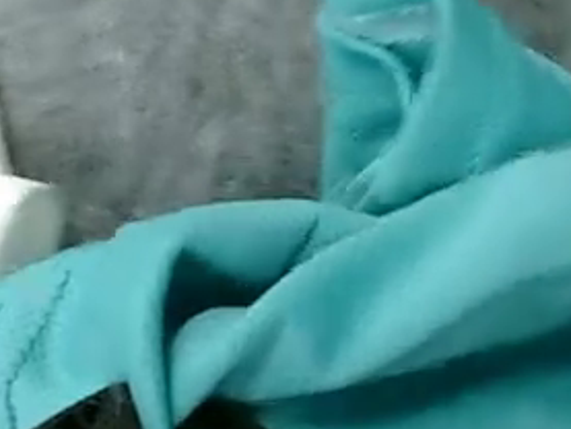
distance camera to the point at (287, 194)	17 cm
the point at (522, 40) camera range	17 cm
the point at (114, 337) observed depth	12 cm
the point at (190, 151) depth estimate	17 cm
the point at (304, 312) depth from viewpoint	12 cm
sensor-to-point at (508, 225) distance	12 cm
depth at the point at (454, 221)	13 cm
